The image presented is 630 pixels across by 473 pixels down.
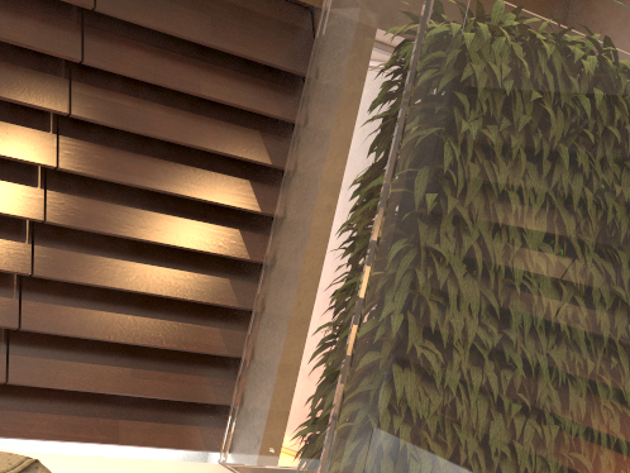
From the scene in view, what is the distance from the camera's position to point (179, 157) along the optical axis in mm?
4217

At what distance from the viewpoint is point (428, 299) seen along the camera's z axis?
7.56 ft

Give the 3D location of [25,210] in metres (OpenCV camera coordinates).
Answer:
(-0.99, -0.09, 3.84)

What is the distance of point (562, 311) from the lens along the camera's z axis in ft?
8.34

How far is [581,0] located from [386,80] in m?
0.52

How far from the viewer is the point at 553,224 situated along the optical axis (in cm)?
249

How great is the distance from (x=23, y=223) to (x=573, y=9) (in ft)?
7.30

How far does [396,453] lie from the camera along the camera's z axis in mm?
2317

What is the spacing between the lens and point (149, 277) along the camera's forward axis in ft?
13.7

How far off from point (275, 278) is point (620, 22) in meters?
0.97

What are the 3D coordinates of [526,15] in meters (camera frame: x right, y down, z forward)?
(0.45, -0.47, 2.35)

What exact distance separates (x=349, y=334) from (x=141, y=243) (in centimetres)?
213

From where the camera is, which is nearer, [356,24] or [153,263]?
[356,24]

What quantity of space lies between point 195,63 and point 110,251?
764 millimetres

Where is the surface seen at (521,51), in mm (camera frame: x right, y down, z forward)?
(438, -392, 2356)

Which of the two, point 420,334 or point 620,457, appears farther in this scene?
point 620,457

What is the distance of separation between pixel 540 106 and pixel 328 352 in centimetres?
71

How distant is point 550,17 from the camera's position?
2390mm

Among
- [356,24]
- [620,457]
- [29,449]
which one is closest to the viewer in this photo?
[356,24]

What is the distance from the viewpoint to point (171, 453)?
451cm

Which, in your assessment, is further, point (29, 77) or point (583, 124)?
point (29, 77)

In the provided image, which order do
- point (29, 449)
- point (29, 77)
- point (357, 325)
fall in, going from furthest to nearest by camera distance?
point (29, 449), point (29, 77), point (357, 325)

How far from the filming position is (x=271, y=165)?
4371 millimetres
